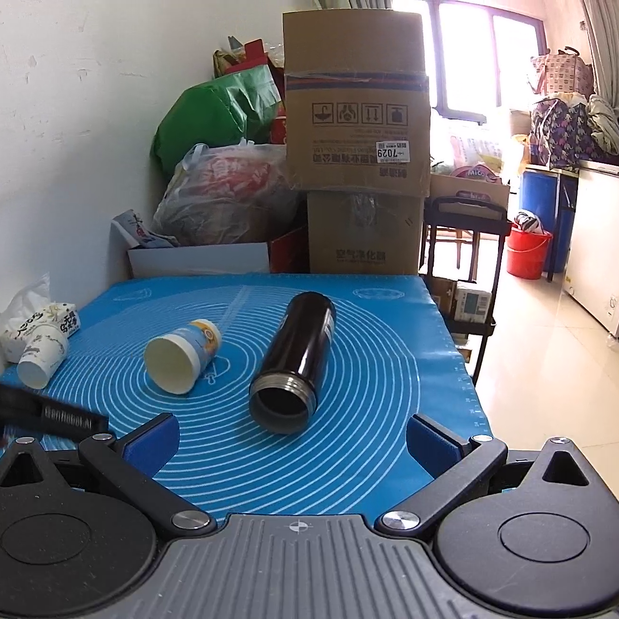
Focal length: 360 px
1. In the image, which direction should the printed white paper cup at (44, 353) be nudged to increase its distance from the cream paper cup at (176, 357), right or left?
left
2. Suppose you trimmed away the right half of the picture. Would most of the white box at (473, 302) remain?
no
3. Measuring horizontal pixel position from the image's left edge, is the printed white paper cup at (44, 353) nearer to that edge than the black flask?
yes
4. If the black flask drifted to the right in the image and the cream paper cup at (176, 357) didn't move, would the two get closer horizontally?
no
